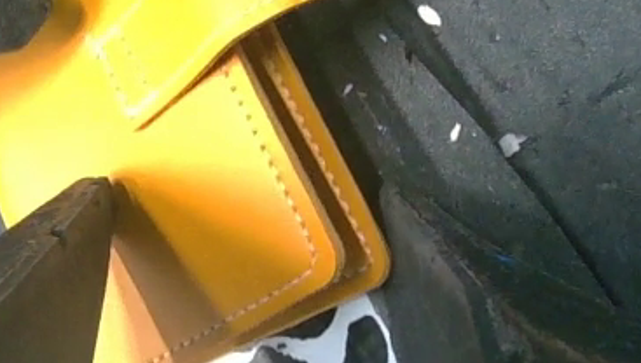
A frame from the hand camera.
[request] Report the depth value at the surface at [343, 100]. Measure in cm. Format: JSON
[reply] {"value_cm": 14.5}
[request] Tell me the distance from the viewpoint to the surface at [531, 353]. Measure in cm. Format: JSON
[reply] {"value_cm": 7.3}
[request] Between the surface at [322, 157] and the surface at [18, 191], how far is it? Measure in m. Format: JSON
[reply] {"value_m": 0.072}
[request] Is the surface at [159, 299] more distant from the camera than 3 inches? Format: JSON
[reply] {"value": true}
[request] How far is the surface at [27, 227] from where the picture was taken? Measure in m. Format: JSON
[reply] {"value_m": 0.112}
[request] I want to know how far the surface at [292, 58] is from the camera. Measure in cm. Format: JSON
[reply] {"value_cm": 14.8}
